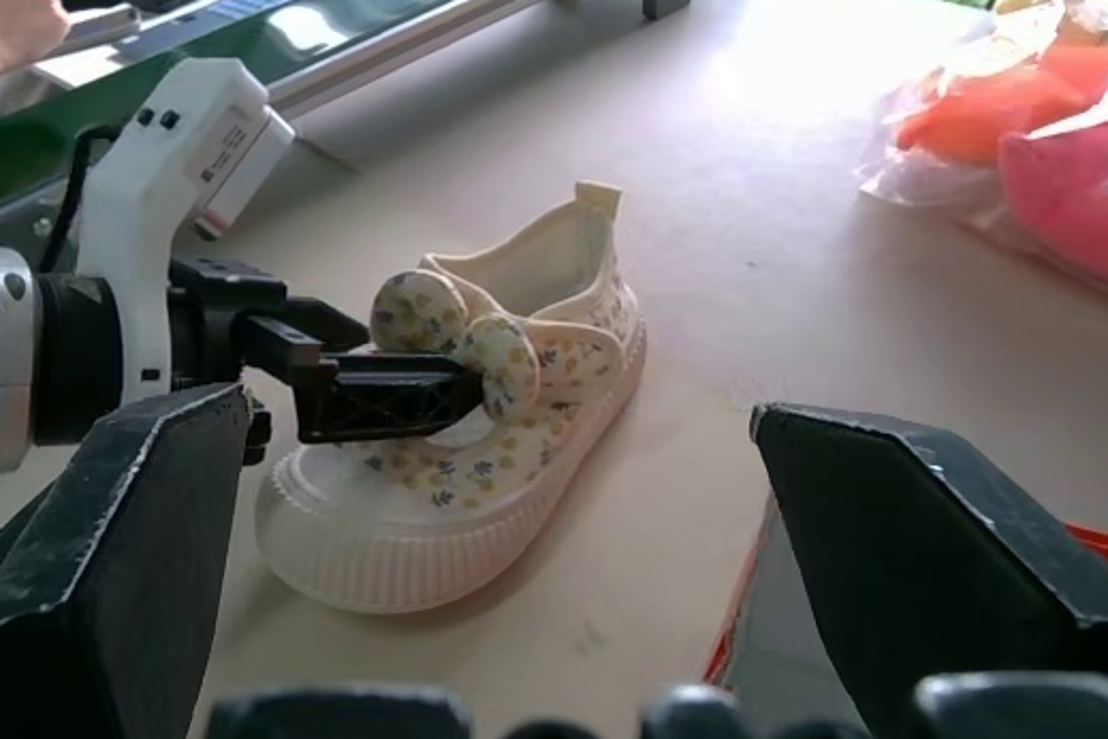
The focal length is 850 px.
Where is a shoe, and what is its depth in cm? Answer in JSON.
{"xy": [400, 526], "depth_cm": 25.3}
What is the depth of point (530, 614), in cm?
24.9
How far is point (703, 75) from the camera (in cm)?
47.7
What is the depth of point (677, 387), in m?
0.31
